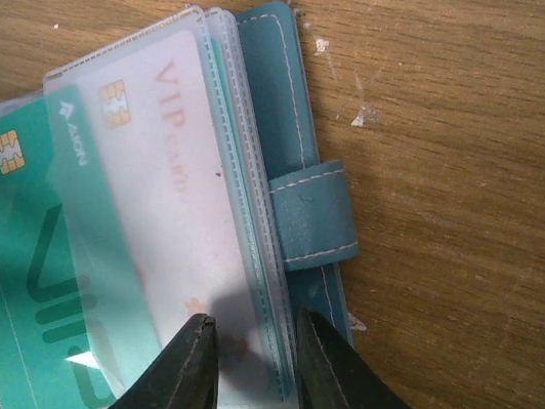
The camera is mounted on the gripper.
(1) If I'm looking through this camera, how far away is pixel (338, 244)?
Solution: Depth: 0.088 m.
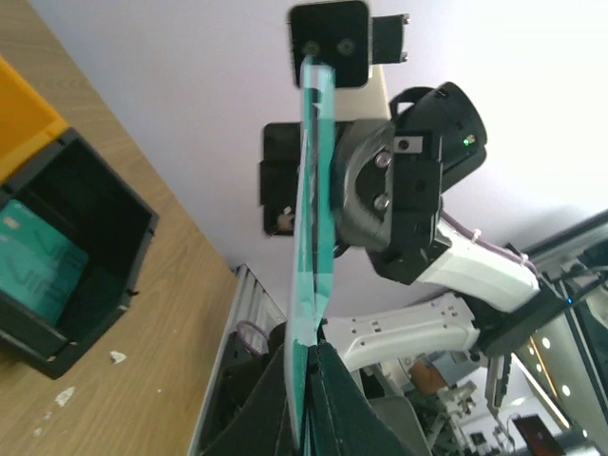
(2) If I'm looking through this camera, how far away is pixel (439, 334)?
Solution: Depth: 0.454 m.
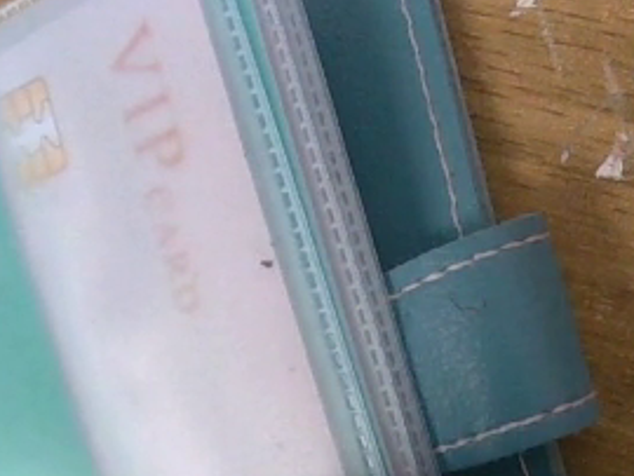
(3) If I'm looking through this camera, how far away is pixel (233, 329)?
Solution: Depth: 0.095 m.
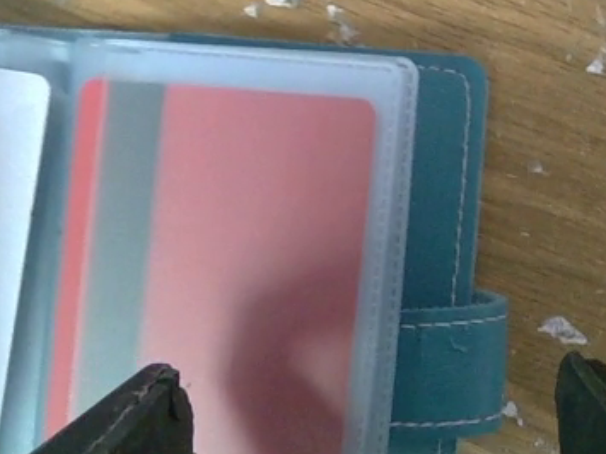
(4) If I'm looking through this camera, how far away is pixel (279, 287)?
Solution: Depth: 0.109 m.
